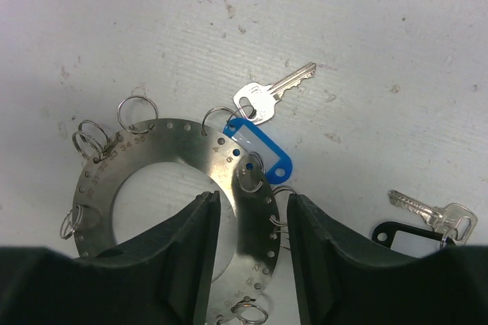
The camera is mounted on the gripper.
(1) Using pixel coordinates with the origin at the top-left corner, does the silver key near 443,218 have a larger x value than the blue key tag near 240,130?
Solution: yes
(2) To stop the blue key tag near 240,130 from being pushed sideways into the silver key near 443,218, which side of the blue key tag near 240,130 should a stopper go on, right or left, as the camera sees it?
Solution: right
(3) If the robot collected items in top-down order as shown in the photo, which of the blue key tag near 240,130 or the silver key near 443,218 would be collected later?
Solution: the silver key
